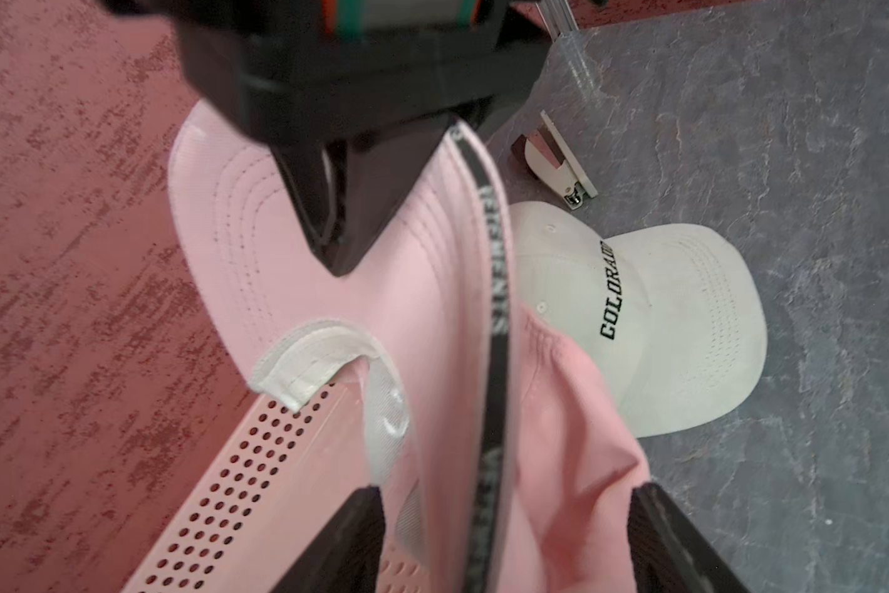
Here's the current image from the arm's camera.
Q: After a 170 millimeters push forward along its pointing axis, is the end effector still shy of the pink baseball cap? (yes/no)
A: No
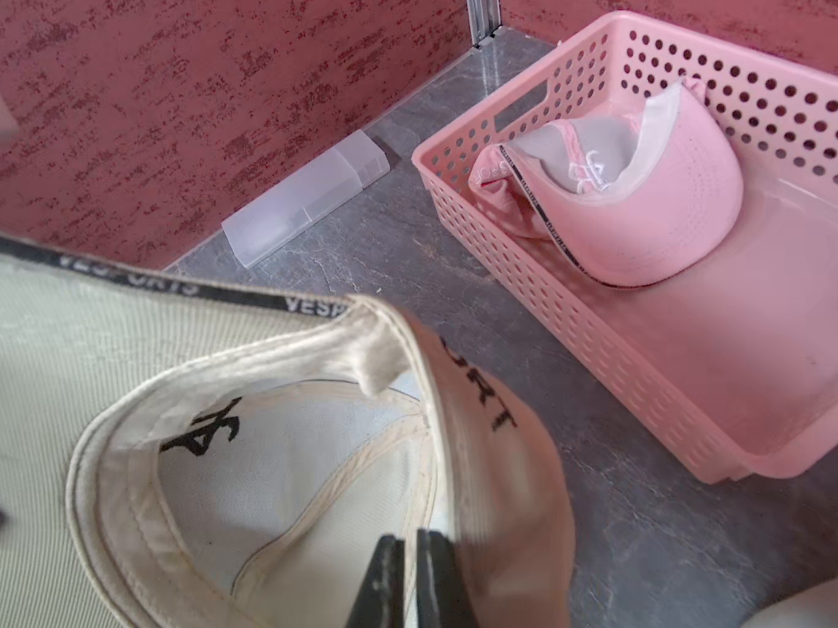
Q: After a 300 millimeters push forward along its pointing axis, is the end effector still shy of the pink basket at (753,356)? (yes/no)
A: No
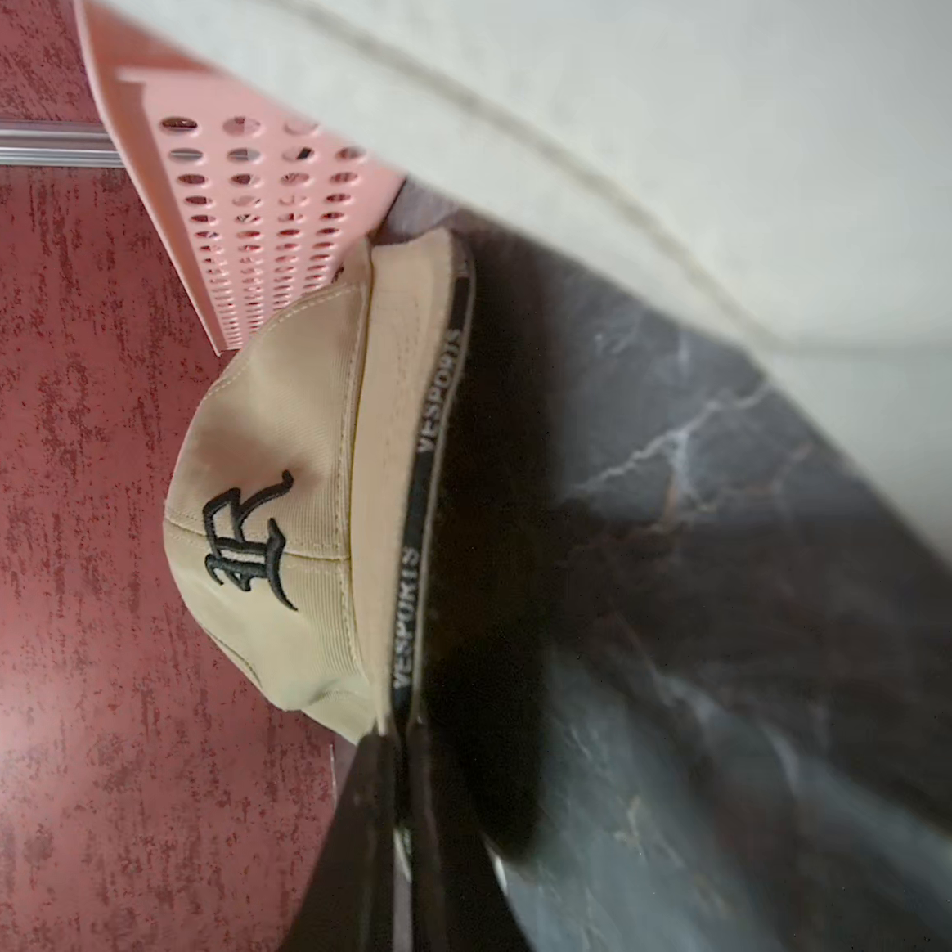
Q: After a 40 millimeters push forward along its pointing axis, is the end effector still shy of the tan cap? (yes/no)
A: Yes
